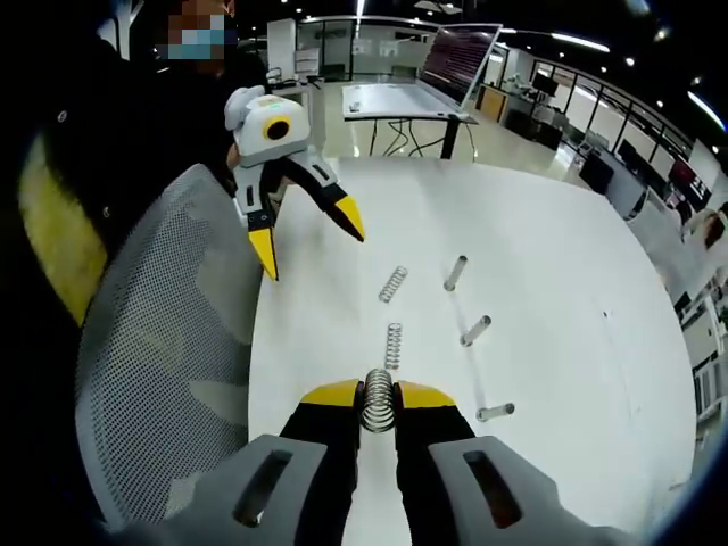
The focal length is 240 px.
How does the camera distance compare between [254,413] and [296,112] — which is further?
[254,413]

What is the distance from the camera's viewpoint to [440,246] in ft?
1.191

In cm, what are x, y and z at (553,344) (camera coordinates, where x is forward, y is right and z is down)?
(26.6, 25.8, 9.4)

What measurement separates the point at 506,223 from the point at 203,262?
1.660ft

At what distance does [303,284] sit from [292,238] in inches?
3.66

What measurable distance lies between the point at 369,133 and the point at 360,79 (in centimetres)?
361.3

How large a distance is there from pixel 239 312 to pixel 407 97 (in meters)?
0.584

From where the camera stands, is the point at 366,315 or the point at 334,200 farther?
the point at 366,315

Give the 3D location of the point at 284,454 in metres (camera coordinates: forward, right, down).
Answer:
(0.052, -0.025, 0.050)

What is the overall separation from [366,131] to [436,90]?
8.242 ft

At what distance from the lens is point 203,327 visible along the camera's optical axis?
0.221 m

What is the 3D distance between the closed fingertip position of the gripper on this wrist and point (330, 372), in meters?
0.135

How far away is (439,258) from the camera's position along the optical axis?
0.347 metres

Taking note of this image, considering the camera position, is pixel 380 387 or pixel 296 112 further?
pixel 296 112

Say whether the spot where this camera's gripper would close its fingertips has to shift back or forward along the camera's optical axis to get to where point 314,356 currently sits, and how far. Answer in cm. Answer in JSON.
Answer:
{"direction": "forward", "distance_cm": 12.8}

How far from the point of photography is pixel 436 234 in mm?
377

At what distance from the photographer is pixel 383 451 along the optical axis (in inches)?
7.69

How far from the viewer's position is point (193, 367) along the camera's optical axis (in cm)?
19.5

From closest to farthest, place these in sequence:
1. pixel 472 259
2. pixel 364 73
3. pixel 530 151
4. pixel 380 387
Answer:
1. pixel 380 387
2. pixel 472 259
3. pixel 530 151
4. pixel 364 73

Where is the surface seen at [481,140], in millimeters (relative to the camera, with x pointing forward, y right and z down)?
(2739, 1521, -1935)

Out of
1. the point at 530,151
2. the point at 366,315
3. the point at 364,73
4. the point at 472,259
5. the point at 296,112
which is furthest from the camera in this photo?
the point at 364,73

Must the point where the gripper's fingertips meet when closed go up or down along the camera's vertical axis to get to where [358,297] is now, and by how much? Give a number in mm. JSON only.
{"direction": "up", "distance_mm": 38}

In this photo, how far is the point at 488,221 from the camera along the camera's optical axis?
0.411m

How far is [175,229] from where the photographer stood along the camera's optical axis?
20.1 centimetres

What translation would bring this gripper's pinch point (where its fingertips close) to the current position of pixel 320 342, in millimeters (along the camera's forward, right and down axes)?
(138, -64, 12)

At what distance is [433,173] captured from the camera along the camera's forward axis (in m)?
0.502

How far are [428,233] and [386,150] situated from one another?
2210 millimetres
